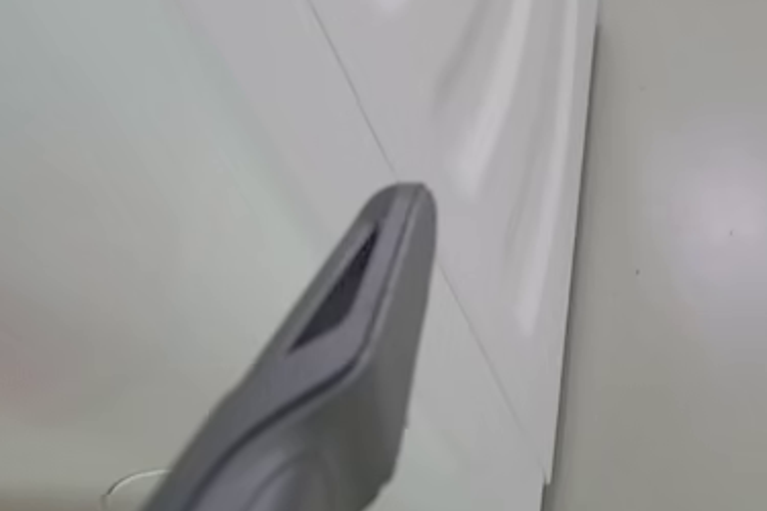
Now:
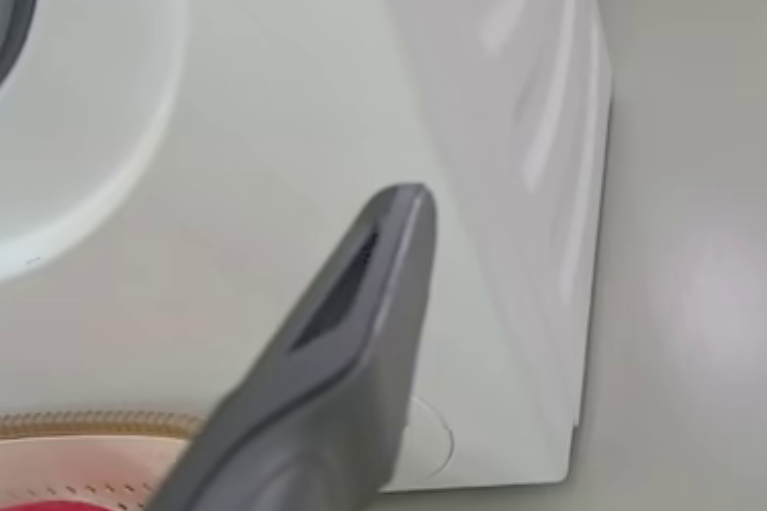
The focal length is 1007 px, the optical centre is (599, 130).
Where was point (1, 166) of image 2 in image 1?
out of view
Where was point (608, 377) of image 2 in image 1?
[591, 407]
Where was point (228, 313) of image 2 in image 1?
[28, 400]
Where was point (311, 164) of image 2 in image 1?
[87, 214]
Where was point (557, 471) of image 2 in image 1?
out of view
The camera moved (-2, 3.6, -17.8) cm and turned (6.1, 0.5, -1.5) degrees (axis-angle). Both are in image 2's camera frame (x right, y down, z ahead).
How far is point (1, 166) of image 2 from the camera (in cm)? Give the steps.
Match in image 1: out of view, so can't triangulate
Depth by eye: about 51.2 cm
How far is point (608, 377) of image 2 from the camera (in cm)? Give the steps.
Match in image 1: (591, 407)
Lens distortion: small
Without the rotation = (591, 407) rotated by (-6.1, -0.5, 1.5) degrees = (573, 526)
Disparity in y = 526 - 377 = 149 px
Pixels from centre = 526 - 130 = 396 px
Depth = (focal length * move down - pixels from centre * move ahead) / disparity = (1007 * 3.6 - 396 * (-17.8)) / 149 = (3625.2 - (-7048.8)) / 149 = 10674 / 149 = 71.6 cm
